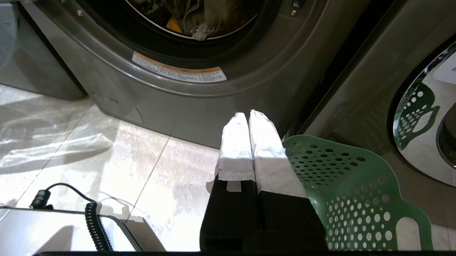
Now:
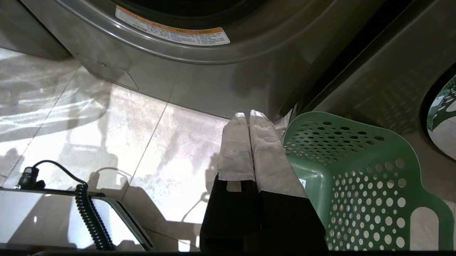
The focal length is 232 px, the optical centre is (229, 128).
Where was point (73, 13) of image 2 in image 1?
[97, 58]
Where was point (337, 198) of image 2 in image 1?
[332, 223]
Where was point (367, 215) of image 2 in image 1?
[359, 234]
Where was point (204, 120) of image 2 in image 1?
[203, 152]
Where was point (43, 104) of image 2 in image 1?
[55, 138]
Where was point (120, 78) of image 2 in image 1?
[128, 113]
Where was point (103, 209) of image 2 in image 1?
[108, 227]
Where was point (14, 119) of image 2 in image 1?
[26, 152]
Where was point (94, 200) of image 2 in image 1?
[101, 217]
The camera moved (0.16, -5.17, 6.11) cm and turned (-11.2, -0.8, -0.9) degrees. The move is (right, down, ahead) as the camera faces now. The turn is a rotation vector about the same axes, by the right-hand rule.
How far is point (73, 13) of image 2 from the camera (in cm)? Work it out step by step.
Match in image 1: (97, 58)
Lens distortion: small
Corrected for the turn = (97, 58) rotated by (11.2, 0.8, 0.9) degrees = (92, 3)
Shift in x = 92 - 73 = 19 px
Pixels from centre = 92 - 229 = -137 px
Depth = (focal length * move right - pixels from centre * move ahead) / shift = (232 * 0.16 - (-137) * 6.11) / 19 = (37.12 - (-837.07)) / 19 = 874.19 / 19 = 46.0 cm
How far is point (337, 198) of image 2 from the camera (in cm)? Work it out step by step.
Match in image 1: (332, 223)
Lens distortion: small
Corrected for the turn = (332, 223) rotated by (11.2, 0.8, 0.9) degrees = (329, 175)
Shift in y = 175 - 198 = -23 px
Pixels from centre = 175 - 128 = 47 px
Depth = (focal length * move down - pixels from centre * move ahead) / shift = (232 * (-5.17) - 47 * 6.11) / (-23) = (-1199.44 - 287.17) / (-23) = -1486.61 / (-23) = 64.6 cm
